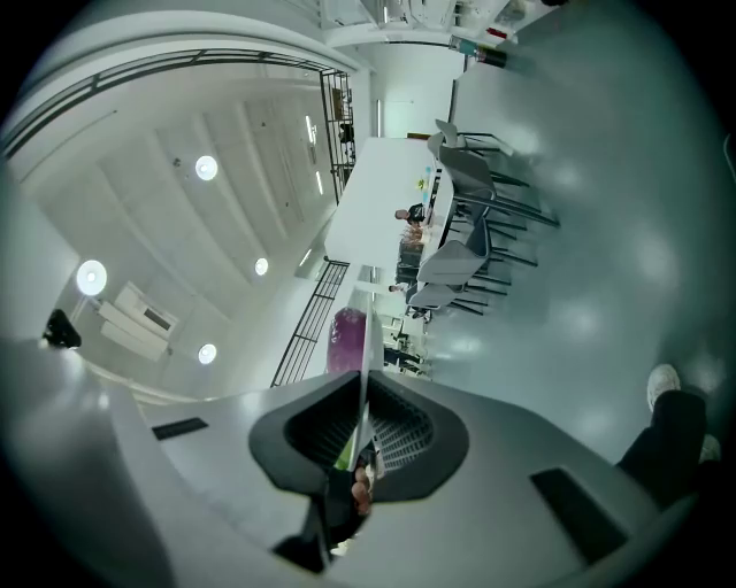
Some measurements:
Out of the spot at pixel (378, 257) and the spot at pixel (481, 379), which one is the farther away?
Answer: The spot at pixel (378, 257), I'd say.
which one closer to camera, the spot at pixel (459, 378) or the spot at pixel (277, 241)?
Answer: The spot at pixel (459, 378), I think.
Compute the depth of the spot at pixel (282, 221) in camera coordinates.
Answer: That's 718 cm.
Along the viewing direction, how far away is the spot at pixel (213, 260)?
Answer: About 447 cm.
